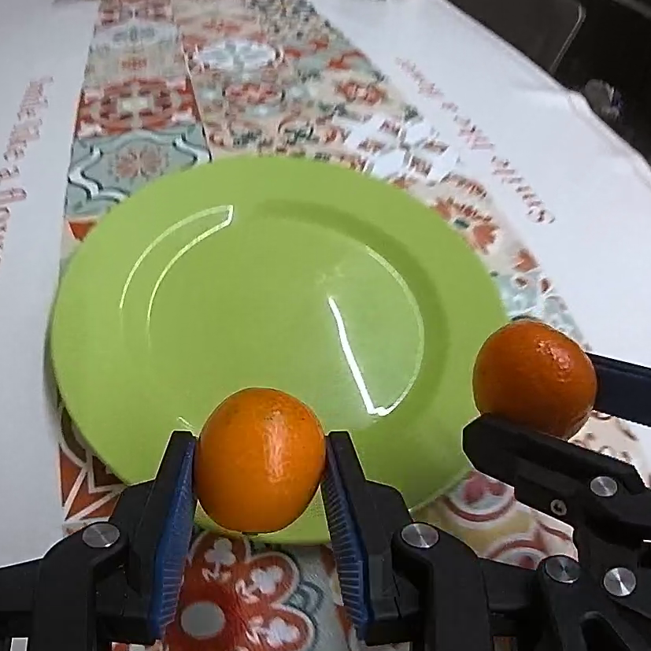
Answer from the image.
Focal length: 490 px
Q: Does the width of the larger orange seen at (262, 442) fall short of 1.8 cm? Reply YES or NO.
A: NO
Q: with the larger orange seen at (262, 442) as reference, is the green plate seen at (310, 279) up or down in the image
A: up
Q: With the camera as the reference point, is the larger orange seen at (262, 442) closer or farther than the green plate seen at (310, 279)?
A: closer
